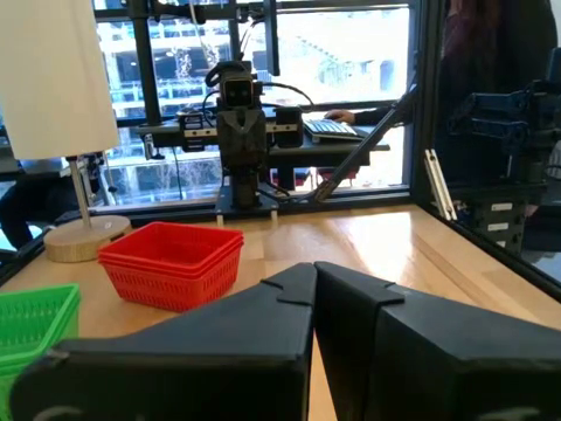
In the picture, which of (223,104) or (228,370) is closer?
(228,370)

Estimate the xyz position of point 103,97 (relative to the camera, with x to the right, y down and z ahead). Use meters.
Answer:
(-0.277, -0.176, 0.587)

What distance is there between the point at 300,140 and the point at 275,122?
5.4 centimetres

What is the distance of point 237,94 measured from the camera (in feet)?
2.015

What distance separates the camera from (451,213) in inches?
25.04

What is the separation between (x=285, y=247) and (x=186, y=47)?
2.398 m

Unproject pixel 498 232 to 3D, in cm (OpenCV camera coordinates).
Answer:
(41.9, 4.2, 72.4)

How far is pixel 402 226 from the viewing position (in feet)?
2.291

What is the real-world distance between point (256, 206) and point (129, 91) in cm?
255.2

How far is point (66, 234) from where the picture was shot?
0.651 meters

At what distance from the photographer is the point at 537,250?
3.723 feet

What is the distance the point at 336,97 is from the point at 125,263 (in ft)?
8.859

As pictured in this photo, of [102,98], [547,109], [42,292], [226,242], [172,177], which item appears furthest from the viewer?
[172,177]

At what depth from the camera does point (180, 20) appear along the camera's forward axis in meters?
1.187

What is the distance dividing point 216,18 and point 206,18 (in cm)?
3.2

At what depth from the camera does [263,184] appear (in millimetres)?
826

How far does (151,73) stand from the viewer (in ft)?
3.731

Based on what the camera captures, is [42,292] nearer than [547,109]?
Yes

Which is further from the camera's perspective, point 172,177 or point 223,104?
point 172,177

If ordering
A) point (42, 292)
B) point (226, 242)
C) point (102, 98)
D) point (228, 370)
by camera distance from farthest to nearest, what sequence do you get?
point (102, 98) → point (226, 242) → point (42, 292) → point (228, 370)

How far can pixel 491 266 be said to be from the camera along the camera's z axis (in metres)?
0.534

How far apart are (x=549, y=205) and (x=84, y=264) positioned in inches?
46.77

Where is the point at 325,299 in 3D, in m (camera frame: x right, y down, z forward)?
(0.011, 0.021, 0.089)
